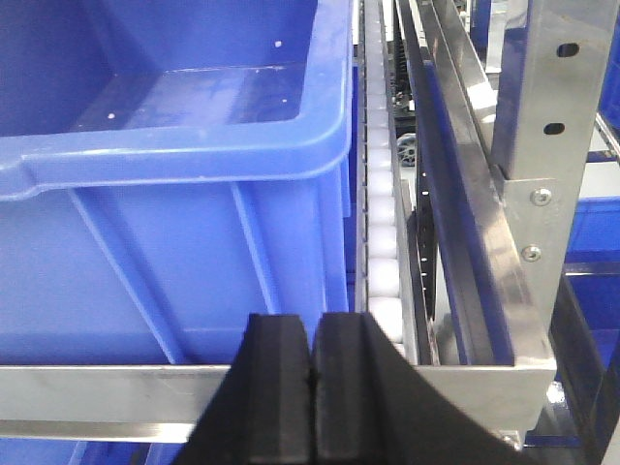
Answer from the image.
closer to camera: the surface at (270, 270) or the surface at (29, 149)? Answer: the surface at (29, 149)
What's the range from the camera to the surface at (274, 100)? Answer: about 55.1 centimetres
I'd like to know the distance between the surface at (29, 149) and the surface at (258, 446). Answer: about 15.6 centimetres
Find the depth of the surface at (389, 151). Answer: about 46.7 centimetres
closer to camera: the surface at (258, 446) or the surface at (51, 251)? Answer: the surface at (258, 446)
Please tell me the depth of the surface at (323, 273) as seen from the camera. Answer: about 24.5 centimetres
Next, the distance between the surface at (270, 270) and the surface at (51, 251). Answer: about 10.3 centimetres
